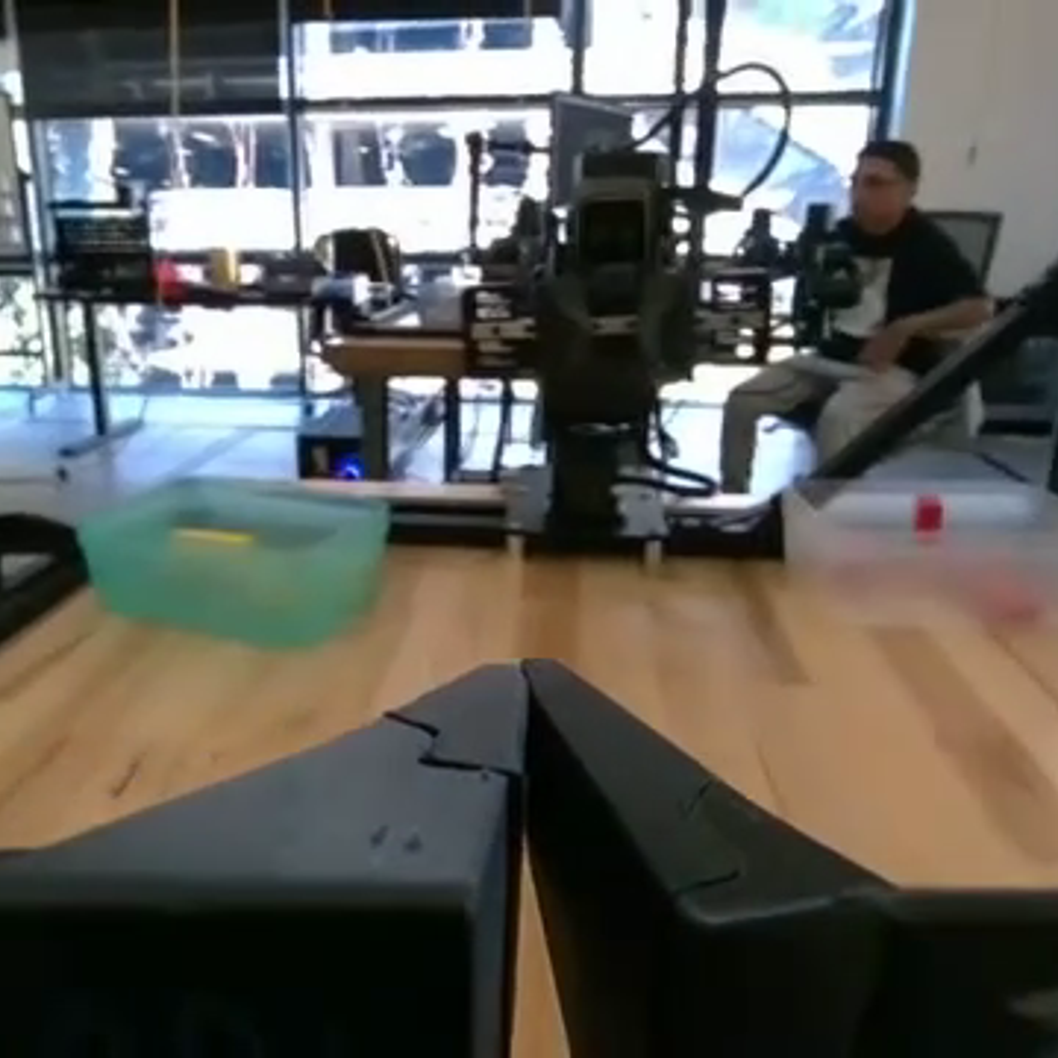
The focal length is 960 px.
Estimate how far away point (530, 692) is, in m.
0.096
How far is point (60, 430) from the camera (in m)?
4.401
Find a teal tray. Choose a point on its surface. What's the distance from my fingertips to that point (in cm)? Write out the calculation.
Where the fingertips would meet: pixel (515, 705), depth ≈ 11.0 cm
Teal tray: pixel (230, 559), depth ≈ 58.1 cm
Forward = object depth − fingertip depth = 58.1 − 11.0 = 47.1 cm
Right of the fingertips ≈ -13.0 cm
Down from the fingertips ≈ -0.6 cm
Distance = √(forward² + right² + down²) = √(47.1² + (-13.0)² + (-0.6)²) = 48.9 cm
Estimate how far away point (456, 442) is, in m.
3.003
